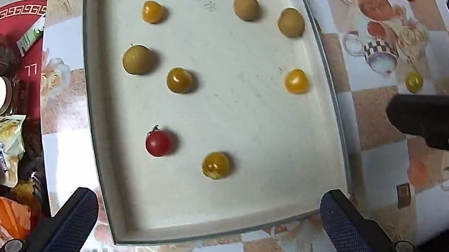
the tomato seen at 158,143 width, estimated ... 1.0 inches
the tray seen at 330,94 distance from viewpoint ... 8.4 inches
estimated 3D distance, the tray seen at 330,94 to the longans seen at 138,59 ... 6.7 inches
